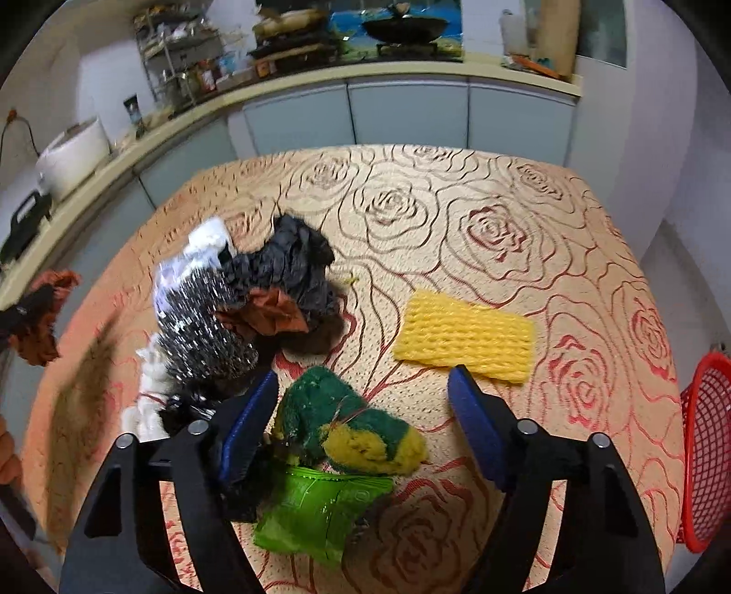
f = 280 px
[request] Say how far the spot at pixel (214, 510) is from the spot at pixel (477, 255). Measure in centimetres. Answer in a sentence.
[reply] The actual distance between the spot at pixel (214, 510) and the spot at pixel (477, 255) is close to 21.4 centimetres.
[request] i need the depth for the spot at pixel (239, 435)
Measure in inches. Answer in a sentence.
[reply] The spot at pixel (239, 435) has a depth from the camera of 2.9 inches.
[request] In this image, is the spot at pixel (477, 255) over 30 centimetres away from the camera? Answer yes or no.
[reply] No.
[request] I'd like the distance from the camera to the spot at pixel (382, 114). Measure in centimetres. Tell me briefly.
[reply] The spot at pixel (382, 114) sits 72.7 centimetres from the camera.
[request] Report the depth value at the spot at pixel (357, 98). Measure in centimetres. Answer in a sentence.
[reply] The estimated depth of the spot at pixel (357, 98) from the camera is 69.1 centimetres.
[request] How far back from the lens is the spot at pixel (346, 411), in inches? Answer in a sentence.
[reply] Along the camera's viewing axis, the spot at pixel (346, 411) is 4.7 inches out.
